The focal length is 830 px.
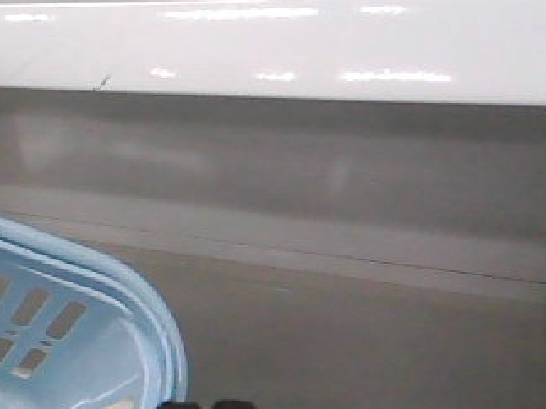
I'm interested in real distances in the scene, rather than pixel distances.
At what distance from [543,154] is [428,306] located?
0.14 metres

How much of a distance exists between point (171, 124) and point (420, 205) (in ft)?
0.72

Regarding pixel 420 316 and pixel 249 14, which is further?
pixel 420 316

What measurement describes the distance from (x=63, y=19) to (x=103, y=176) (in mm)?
490

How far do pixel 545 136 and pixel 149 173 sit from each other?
1.088 feet

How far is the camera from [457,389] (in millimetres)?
545

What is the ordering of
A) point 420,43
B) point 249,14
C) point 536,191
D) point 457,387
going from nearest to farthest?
1. point 420,43
2. point 249,14
3. point 457,387
4. point 536,191

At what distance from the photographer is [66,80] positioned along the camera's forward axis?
0.28 metres

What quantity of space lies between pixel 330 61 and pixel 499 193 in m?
0.40

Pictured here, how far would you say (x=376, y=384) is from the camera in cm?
55.8

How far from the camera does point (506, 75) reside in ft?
0.73

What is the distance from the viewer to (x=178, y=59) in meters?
0.27

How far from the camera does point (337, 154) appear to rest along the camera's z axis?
65.5cm

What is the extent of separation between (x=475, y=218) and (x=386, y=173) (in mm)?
73

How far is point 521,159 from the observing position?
1.956ft

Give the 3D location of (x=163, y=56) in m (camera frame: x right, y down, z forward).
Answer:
(-0.035, -0.047, 0.267)

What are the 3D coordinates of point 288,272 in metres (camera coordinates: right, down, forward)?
(0.013, 0.058, 0.707)

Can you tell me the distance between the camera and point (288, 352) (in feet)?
1.98

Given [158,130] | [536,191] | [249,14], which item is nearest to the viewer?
[249,14]

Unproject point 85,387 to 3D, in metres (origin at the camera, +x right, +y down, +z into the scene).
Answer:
(-0.081, 0.079, 0.352)

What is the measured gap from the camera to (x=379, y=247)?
67.4cm

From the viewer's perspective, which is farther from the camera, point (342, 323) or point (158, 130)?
point (158, 130)

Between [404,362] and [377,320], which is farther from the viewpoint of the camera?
[377,320]
